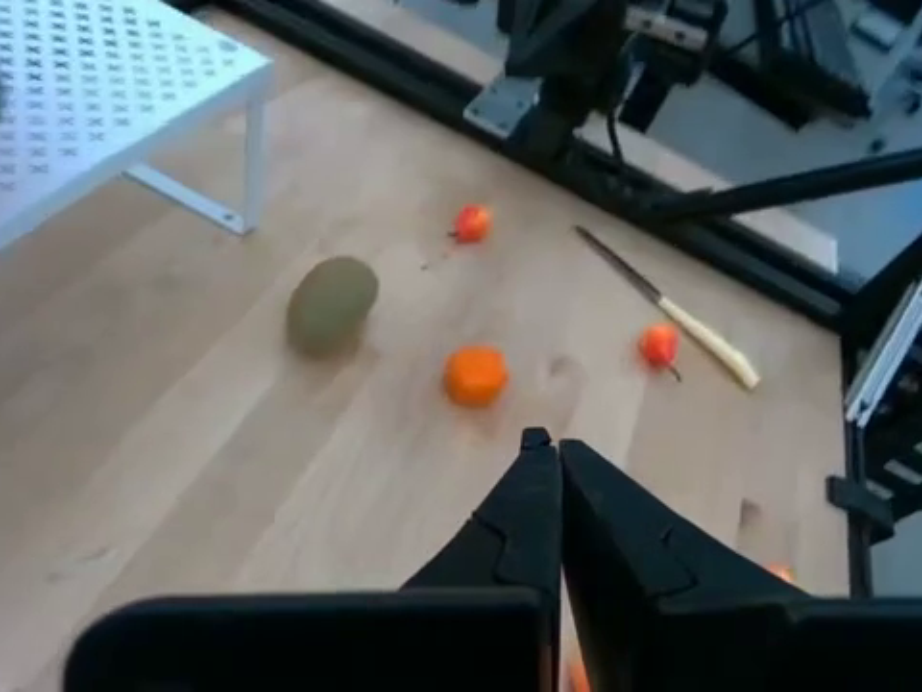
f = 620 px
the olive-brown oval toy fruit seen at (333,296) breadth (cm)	5
